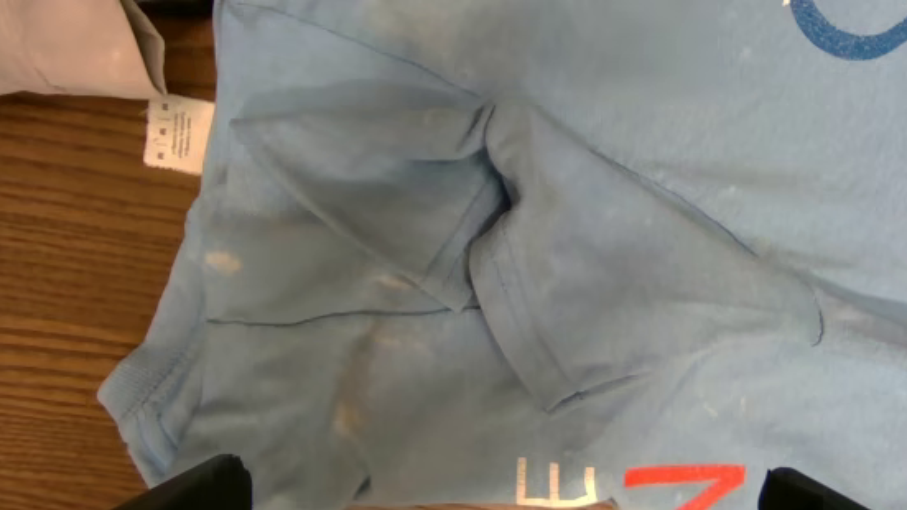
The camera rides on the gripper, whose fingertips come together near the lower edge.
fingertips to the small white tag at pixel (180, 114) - 18.4 cm
